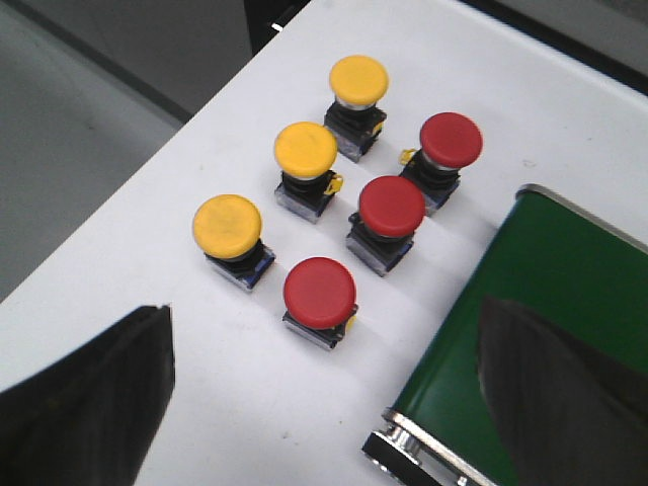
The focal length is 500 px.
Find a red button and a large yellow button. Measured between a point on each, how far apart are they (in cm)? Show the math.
Red button: at (318, 288), depth: about 25.8 cm
Large yellow button: at (358, 78), depth: about 31.5 cm
Difference in the image plane: about 12.8 cm
Depth difference = 31.5 - 25.8 = 5.7 cm
Total distance = sqrt(difference in the image plane^2 + depth difference^2) = sqrt(12.8^2 + 5.7^2) = 14.0 cm
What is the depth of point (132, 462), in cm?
8.9
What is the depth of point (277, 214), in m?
0.357
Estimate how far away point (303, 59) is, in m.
0.415
